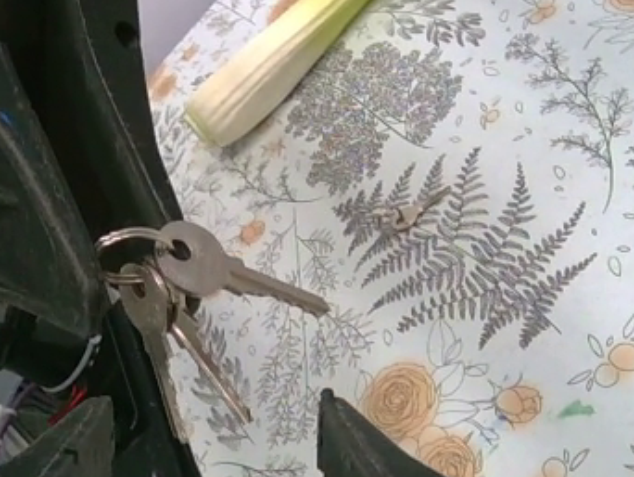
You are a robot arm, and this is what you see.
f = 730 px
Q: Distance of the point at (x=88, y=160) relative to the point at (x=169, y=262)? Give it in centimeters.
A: 4.4 centimeters
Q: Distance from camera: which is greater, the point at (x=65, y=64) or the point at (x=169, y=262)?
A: The point at (x=65, y=64)
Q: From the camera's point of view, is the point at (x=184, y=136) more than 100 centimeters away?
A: No
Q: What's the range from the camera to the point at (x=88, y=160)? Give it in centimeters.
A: 17.9 centimeters
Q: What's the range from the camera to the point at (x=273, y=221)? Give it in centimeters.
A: 46.4 centimeters
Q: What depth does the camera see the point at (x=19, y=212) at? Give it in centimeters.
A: 15.9 centimeters
